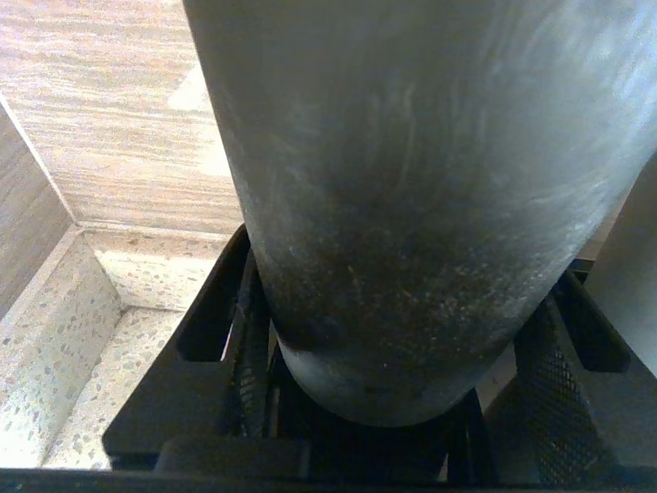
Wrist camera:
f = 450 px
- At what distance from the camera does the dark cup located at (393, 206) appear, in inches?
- 1.7 in
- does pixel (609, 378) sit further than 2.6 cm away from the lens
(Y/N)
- Y
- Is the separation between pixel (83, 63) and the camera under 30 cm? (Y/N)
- Y
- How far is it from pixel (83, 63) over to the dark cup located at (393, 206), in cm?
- 16.7 cm
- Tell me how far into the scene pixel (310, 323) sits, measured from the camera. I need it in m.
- 0.064 m
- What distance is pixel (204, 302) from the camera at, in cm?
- 7.1 cm
